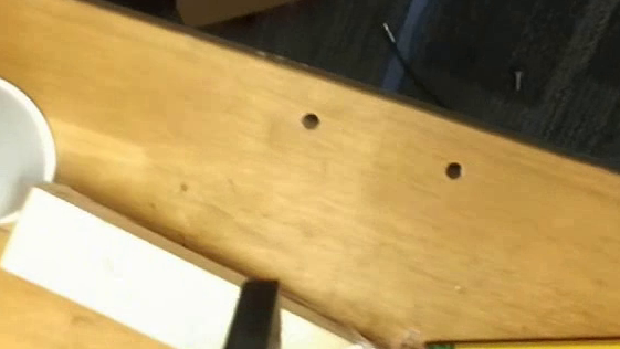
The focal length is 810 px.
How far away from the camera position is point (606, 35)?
1.333 meters

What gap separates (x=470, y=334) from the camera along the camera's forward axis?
0.448 metres

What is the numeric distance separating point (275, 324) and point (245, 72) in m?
0.299

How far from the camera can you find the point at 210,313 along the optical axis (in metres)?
0.442

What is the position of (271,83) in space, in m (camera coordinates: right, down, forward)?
(-0.020, -0.048, 0.427)

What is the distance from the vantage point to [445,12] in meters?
1.362

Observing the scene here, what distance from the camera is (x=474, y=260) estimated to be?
1.426 feet

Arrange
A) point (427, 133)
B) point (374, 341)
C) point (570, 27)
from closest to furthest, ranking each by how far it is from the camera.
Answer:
point (427, 133) → point (374, 341) → point (570, 27)

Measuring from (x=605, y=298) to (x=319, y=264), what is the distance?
15.6 centimetres

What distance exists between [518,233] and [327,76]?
5.17 inches

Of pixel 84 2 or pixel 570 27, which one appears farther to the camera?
pixel 570 27

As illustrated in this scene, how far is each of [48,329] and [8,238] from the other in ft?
0.200

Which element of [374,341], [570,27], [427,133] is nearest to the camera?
[427,133]

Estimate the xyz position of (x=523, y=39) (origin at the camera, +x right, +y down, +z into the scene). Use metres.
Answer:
(0.359, -0.227, 1.355)

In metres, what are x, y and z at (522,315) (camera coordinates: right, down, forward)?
(0.117, 0.078, 0.439)

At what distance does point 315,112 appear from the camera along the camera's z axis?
0.427 m

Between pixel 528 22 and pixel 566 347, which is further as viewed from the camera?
pixel 528 22

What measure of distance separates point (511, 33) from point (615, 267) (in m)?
0.993

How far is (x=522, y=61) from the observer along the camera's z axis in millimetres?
1368

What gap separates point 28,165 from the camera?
0.444 m

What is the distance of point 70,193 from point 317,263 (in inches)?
5.41

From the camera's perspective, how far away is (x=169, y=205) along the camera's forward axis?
18.00 inches
